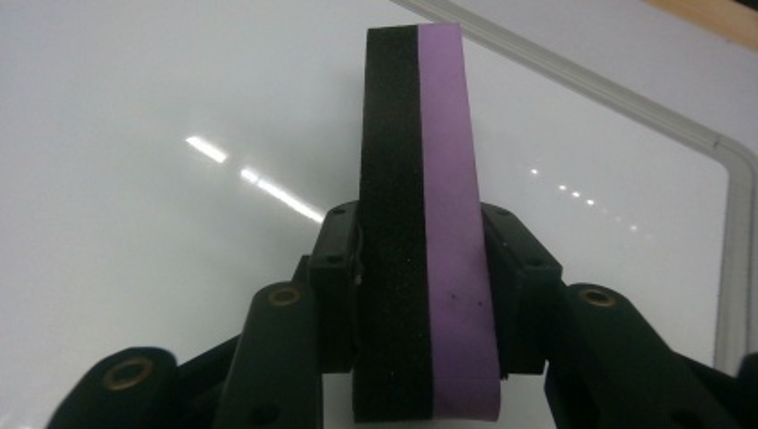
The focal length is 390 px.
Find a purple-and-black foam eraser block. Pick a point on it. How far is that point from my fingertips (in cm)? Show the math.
Where the fingertips would meet: pixel (409, 236), depth ≈ 11.2 cm
Purple-and-black foam eraser block: pixel (428, 370), depth ≈ 7.8 cm
Forward = object depth - fingertip depth = 7.8 - 11.2 = -3.4 cm
Right of the fingertips ≈ 0.1 cm
Down from the fingertips ≈ 2.5 cm
Straight-line distance = sqrt(forward^2 + right^2 + down^2) = sqrt((-3.4)^2 + 0.1^2 + 2.5^2) = 4.2 cm
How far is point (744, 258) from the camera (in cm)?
16.4
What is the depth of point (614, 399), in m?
0.049
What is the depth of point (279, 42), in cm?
17.6
